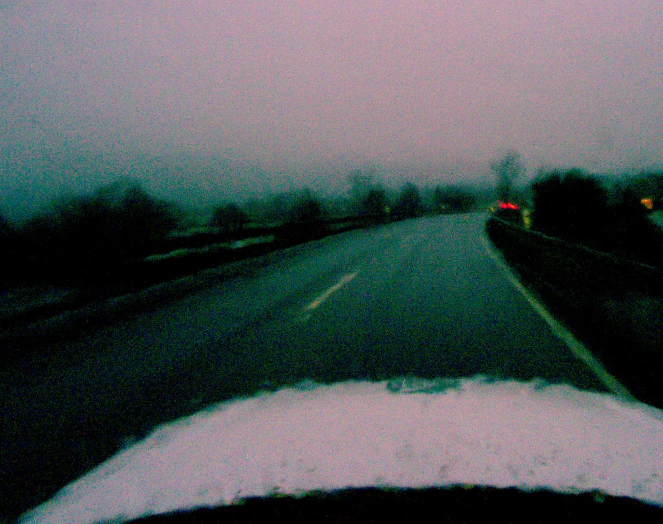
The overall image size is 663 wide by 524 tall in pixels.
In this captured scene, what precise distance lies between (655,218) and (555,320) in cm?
3852

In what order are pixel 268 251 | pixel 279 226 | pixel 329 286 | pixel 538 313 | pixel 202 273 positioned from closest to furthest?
pixel 538 313 < pixel 329 286 < pixel 202 273 < pixel 268 251 < pixel 279 226

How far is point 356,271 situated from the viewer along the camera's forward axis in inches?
412

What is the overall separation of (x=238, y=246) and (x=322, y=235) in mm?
4572

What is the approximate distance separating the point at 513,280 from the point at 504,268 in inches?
58.2

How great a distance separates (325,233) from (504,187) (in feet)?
39.0

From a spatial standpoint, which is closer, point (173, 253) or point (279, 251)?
point (173, 253)

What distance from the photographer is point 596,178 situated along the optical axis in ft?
134

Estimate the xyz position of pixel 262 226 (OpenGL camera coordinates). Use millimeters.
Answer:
(-2161, 1166, -15786)

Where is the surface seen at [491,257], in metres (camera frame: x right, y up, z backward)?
(4.67, 0.08, -13.20)

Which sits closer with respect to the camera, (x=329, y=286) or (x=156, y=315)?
(x=156, y=315)

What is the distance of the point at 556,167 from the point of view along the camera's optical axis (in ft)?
137

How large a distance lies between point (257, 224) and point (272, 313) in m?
9.00

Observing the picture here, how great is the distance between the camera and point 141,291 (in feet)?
29.1

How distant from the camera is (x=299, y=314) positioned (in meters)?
6.79

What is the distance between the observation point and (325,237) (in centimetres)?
1990

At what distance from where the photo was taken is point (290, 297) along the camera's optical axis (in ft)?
25.6

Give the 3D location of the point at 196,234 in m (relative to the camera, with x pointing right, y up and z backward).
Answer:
(-3.23, 0.70, -12.30)

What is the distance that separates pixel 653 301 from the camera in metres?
5.53

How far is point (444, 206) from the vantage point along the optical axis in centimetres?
6017

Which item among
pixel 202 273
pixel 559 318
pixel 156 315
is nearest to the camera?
pixel 559 318

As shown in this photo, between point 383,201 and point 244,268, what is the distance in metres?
22.9

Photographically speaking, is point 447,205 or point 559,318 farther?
point 447,205
